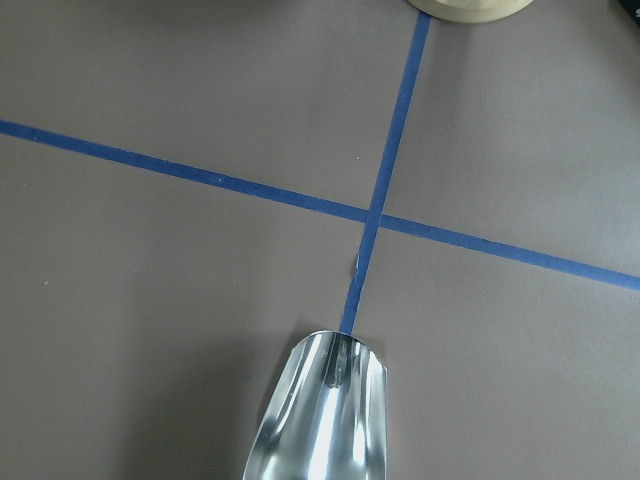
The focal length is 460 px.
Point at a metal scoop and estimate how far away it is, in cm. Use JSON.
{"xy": [323, 429], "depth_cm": 32.4}
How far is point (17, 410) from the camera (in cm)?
34.2
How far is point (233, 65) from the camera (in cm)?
34.3
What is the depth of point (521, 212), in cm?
34.9
